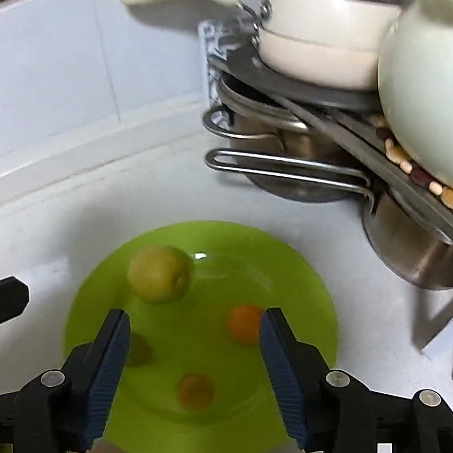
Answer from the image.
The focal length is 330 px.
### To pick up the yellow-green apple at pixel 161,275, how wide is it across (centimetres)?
5.3 centimetres

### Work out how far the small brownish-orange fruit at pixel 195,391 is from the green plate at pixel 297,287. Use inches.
4.8 inches

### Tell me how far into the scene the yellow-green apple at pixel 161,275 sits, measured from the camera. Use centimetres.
25.9 centimetres

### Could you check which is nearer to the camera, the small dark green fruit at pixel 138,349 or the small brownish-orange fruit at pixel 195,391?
The small brownish-orange fruit

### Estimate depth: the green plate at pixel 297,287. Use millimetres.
266 millimetres

